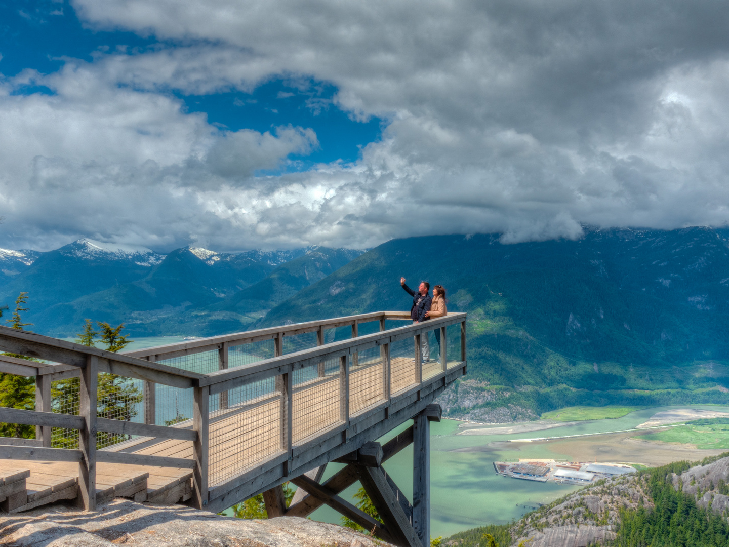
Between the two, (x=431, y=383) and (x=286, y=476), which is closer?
(x=286, y=476)

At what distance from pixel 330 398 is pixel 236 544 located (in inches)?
158

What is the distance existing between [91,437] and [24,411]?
59 centimetres

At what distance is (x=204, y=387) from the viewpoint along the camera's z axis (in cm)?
450

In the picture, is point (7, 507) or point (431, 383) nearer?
point (7, 507)

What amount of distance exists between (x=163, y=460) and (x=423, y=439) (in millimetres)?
6119

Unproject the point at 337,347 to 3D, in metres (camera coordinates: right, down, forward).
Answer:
(-0.31, 0.87, 6.02)

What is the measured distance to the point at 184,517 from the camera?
4037mm

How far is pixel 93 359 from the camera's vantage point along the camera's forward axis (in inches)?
148

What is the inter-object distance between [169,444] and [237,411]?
95 cm

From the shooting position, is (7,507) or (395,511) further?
(395,511)

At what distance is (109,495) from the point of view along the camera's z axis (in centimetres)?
409

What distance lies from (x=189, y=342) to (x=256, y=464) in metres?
2.08

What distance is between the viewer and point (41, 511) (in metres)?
3.68

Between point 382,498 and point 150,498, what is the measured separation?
189 inches

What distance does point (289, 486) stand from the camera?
2868 cm

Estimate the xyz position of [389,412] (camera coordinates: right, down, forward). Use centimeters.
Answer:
(40, 217, 793)

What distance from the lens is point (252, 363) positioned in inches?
201

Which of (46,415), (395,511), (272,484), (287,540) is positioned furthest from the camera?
(395,511)

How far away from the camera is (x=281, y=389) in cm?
552

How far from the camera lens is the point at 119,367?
403 centimetres

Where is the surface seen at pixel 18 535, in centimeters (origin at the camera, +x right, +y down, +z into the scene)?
(-212, 161, 320)

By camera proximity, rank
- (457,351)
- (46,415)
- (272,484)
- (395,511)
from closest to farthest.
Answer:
(46,415) < (272,484) < (395,511) < (457,351)
